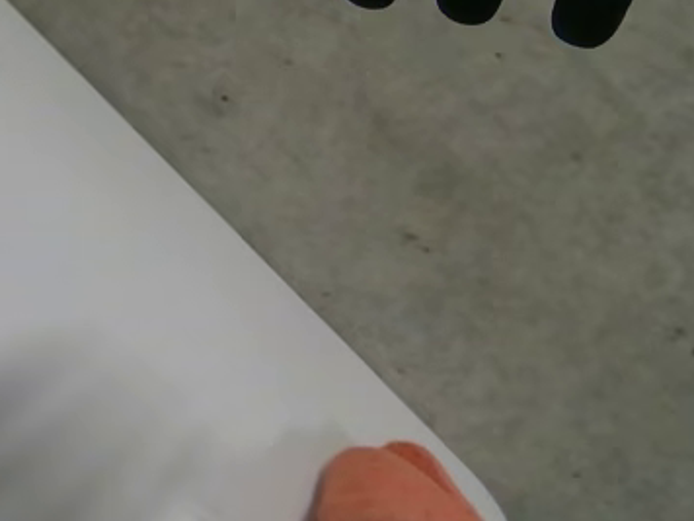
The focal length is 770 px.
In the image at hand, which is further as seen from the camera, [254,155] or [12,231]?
[254,155]

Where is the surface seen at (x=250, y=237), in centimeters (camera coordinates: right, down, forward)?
(-8.8, -2.1, 69.2)

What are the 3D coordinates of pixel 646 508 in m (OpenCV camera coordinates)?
(0.259, 0.217, 0.710)

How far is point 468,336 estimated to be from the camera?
69.3 cm

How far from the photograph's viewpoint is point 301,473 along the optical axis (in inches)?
16.86

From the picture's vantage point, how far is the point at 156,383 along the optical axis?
0.374 meters

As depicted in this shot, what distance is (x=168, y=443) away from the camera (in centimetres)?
34.3

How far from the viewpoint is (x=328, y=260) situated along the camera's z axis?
0.691 m

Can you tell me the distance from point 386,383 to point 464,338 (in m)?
0.080

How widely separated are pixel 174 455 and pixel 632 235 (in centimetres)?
46.0

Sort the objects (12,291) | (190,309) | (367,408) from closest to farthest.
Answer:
(12,291), (190,309), (367,408)

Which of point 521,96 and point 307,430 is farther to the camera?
point 521,96

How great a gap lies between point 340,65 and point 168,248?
23.7 centimetres

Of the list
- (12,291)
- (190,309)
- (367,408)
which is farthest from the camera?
(367,408)

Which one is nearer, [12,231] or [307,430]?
[12,231]

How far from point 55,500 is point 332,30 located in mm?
489

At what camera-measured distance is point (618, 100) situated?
2.118ft

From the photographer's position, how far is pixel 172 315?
0.447 metres

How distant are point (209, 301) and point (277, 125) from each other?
0.719 feet

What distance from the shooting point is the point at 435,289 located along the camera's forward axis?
27.09 inches

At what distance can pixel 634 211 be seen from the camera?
66.1cm

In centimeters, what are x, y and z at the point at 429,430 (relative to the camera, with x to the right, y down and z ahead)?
(7.3, 15.4, 71.3)

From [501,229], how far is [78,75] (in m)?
0.394
